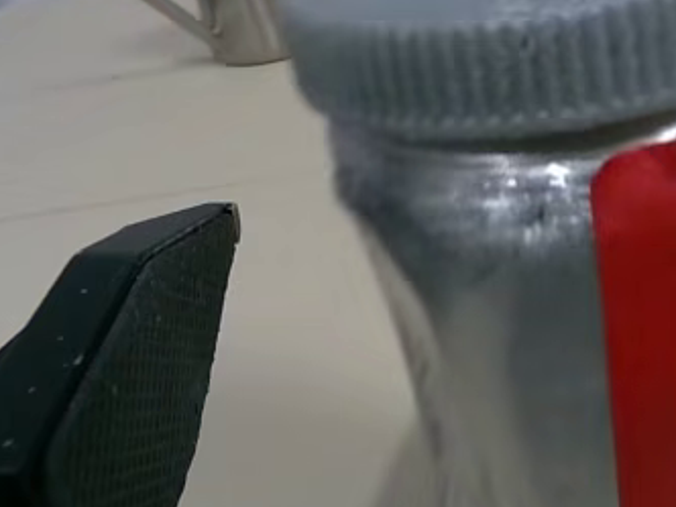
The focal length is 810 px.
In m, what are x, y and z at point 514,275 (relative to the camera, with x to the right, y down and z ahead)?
(0.013, 0.002, 0.060)

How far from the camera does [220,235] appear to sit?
0.321 ft

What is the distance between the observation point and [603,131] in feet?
0.18

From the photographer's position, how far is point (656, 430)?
0.210 feet

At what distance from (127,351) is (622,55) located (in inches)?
1.89

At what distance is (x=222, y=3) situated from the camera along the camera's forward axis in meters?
0.44

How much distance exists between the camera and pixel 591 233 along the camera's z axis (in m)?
0.06

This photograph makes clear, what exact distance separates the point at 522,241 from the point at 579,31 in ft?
0.05

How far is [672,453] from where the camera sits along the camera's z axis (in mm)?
65

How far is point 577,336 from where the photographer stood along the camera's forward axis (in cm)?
6.1

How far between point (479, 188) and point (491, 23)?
0.01 metres

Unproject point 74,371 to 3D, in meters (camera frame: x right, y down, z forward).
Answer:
(-0.021, 0.009, 0.068)

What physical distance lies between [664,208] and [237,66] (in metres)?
0.41

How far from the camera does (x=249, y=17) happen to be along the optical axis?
0.44 m

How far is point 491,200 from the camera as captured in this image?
5.8 centimetres

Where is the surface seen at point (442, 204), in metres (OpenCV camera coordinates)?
(0.008, -0.004, 0.061)
